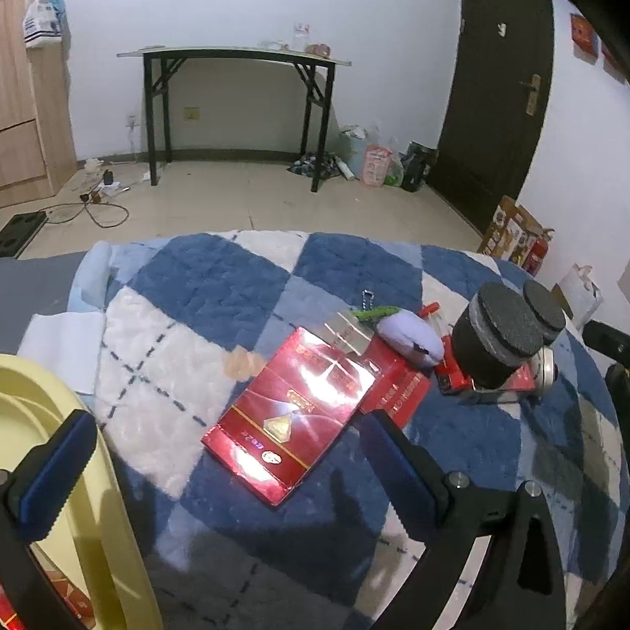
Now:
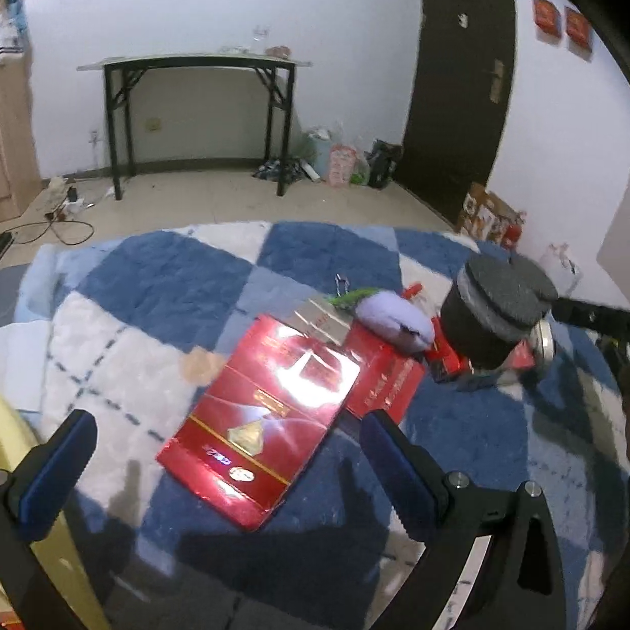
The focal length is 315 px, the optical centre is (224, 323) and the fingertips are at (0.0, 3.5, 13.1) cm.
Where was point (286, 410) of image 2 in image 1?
[311, 408]
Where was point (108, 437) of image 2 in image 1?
[156, 419]
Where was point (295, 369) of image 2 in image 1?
[321, 375]
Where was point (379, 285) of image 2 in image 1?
[400, 302]
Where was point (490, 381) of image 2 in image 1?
[491, 399]
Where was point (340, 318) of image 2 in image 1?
[363, 331]
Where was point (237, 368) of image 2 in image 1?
[274, 369]
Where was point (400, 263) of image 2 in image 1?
[422, 280]
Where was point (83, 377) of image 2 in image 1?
[135, 366]
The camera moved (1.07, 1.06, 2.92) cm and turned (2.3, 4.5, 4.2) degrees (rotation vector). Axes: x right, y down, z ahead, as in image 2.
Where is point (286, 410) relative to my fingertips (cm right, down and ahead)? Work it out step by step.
Match in image 1: (311, 408)
Lens distortion: small
Corrected for the turn = (311, 408) rotated by (-2.3, -4.5, -4.2) degrees = (292, 414)
Disparity in x = 292 - 286 = 6 px, too small to triangulate
Estimated depth ~ 13.1 cm
Right of the camera ~ 2.7 cm
Down from the camera ~ 3.8 cm
Offset = (right, down, depth) - fingertips = (2.7, 3.8, 13.1) - (0.0, 3.5, 13.1) = (2.7, 0.3, 0.0) cm
Is that point where the fingertips would close? maybe
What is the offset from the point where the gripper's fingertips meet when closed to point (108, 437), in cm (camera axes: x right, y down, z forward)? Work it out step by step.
Match in image 1: (156, 419)
Lens distortion: too large to triangulate
Estimated depth ~ 15.6 cm
Right of the camera ~ -6.3 cm
Down from the camera ~ 6.2 cm
Offset = (right, down, depth) - fingertips = (-6.3, 6.2, 15.6) - (0.0, 3.5, 13.1) = (-6.3, 2.7, 2.5) cm
Is that point where the fingertips would close? no
